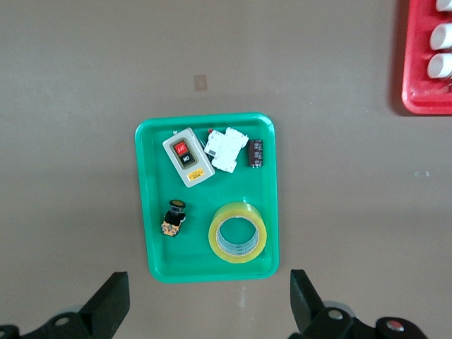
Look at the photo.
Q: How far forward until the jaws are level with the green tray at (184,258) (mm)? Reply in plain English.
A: 404 millimetres from the fingertips.
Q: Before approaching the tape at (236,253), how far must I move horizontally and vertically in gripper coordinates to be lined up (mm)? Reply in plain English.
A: It's 25 millimetres to the right and 128 millimetres down in the gripper's frame.
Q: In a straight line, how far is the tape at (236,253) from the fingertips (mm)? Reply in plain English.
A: About 381 millimetres from the tape at (236,253).
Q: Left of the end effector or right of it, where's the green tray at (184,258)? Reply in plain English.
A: Left.
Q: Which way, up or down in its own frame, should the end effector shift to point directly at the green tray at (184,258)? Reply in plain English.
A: The gripper should go down.
